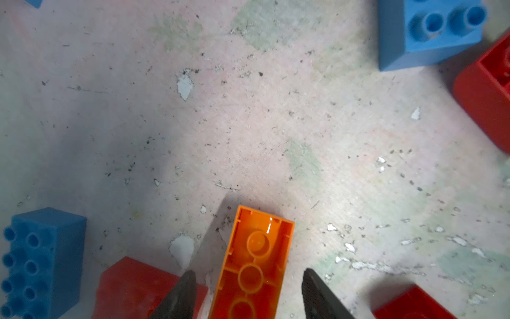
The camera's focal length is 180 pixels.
If you push the blue lego @ (45, 234) sideways from its left side, as seen from the camera, does it move away from the gripper or toward the gripper?
[1] away from the gripper
[2] toward the gripper
[2] toward the gripper
If the camera were centred on the orange lego @ (247, 295) and should pan to centre the blue lego @ (45, 234), which pan direction would be an error, right or left?
[1] right
[2] left
[1] right
If the camera turned away from the red lego @ (135, 286) by mistake, from which edge of the view would the red lego @ (135, 286) leave, left or right?
[1] right
[2] left
[2] left
If the orange lego @ (247, 295) is struck on the side facing away from the red lego @ (135, 286), which way does it get knocked from the camera's view, right or left?
[1] left
[2] right
[1] left
